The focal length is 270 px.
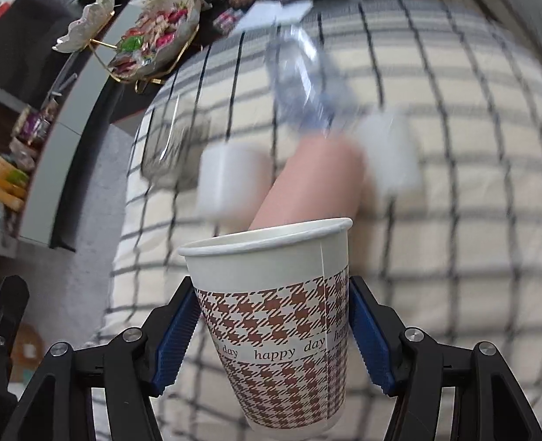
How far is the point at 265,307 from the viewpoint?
0.08m

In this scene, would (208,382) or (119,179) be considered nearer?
(208,382)

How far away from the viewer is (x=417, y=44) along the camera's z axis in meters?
0.23

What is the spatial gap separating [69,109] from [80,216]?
62.5cm

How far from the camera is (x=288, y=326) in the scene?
0.08 meters

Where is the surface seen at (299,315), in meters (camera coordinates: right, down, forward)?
(0.009, 0.030, 0.081)

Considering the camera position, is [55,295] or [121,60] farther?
[55,295]

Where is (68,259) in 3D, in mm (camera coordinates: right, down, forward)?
(-1193, 239, 1251)

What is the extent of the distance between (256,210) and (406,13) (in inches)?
12.84

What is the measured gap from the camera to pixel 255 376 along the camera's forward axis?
0.09m

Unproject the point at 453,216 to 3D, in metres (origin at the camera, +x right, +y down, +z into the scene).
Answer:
(0.151, -0.002, 0.187)

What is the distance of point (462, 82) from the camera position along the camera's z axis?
0.20 meters

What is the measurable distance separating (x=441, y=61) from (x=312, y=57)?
0.15 meters

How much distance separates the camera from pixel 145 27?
1.696ft

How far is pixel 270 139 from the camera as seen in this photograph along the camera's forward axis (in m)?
0.28

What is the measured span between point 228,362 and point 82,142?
1660 mm

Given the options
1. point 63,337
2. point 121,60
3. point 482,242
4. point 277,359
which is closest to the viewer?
point 277,359

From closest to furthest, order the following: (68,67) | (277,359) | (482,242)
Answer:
(277,359) < (482,242) < (68,67)

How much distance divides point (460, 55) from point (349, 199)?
0.23 meters

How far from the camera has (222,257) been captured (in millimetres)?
79

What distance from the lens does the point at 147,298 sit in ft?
0.95

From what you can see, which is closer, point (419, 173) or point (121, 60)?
point (419, 173)

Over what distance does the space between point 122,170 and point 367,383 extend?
138.2 cm
